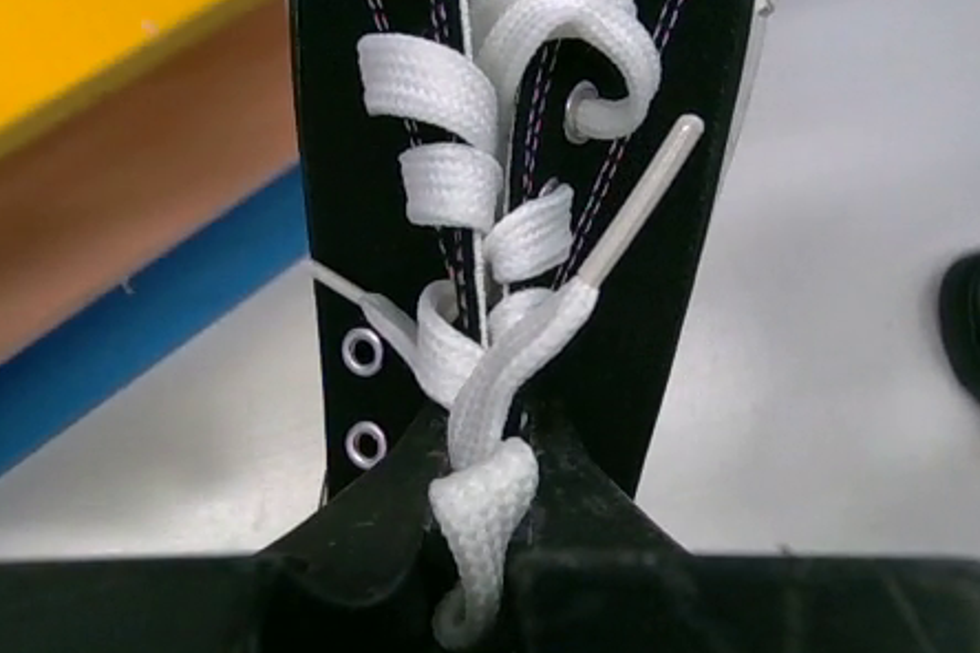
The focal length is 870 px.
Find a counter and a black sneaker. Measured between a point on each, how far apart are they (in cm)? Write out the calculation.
Counter: pixel (883, 95), depth ≈ 62.6 cm
Black sneaker: pixel (530, 206), depth ≈ 11.9 cm
Gap in the image plane ≈ 29.0 cm
Depth gap = 62.6 - 11.9 = 50.7 cm
Distance = sqrt(gap in the image plane^2 + depth gap^2) = sqrt(29.0^2 + 50.7^2) = 58.4 cm
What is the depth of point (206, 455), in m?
0.494
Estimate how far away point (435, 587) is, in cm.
7.5
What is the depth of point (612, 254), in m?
0.121
